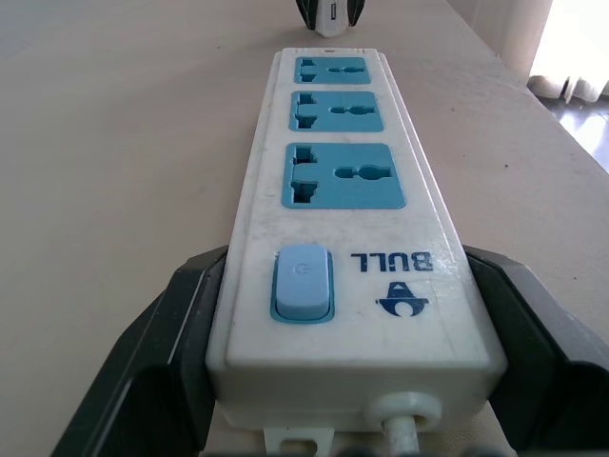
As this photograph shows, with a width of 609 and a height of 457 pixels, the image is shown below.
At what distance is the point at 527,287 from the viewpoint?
71mm

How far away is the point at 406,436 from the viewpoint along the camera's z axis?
72mm

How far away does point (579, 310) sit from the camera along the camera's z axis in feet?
0.377

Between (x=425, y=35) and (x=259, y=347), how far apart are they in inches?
12.54

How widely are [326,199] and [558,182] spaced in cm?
12.3

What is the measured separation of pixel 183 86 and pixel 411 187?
0.200 m

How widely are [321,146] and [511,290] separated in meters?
0.075

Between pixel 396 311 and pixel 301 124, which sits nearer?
pixel 396 311

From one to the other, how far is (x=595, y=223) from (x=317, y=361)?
136mm

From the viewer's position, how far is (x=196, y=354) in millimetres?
67

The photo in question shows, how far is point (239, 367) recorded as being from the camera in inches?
2.69

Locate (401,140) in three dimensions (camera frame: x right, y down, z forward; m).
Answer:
(0.033, -0.031, 0.128)

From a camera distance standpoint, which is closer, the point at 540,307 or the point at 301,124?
the point at 540,307

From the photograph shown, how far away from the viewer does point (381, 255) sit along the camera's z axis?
0.283 ft

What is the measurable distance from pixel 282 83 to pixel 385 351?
135 millimetres

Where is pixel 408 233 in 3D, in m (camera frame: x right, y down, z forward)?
(0.025, 0.001, 0.092)

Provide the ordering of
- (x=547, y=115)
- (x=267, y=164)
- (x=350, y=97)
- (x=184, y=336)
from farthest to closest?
(x=547, y=115), (x=350, y=97), (x=267, y=164), (x=184, y=336)

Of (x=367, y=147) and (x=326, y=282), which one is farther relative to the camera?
(x=367, y=147)

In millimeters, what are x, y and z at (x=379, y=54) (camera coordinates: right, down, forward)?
(39, -93, 197)

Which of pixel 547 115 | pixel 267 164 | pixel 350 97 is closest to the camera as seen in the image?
pixel 267 164

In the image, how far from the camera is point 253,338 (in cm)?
7.1

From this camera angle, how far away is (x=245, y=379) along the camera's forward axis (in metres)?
0.071

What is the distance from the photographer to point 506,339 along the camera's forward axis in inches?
2.74
